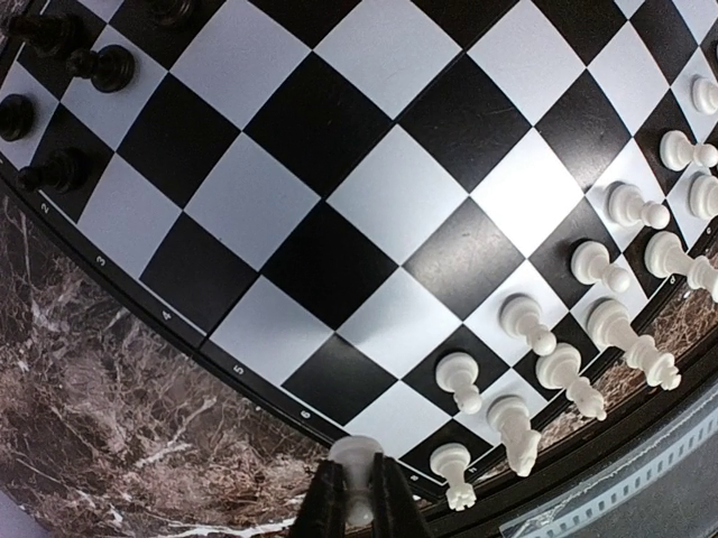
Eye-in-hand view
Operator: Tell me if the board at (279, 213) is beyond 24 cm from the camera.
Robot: No
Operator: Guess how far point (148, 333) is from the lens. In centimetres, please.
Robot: 14.7 cm
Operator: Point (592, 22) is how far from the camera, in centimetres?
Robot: 9.4 cm
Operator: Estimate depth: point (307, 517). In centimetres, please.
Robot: 6.5 cm
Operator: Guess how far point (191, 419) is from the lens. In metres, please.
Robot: 0.164 m
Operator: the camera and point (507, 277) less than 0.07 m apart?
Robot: No
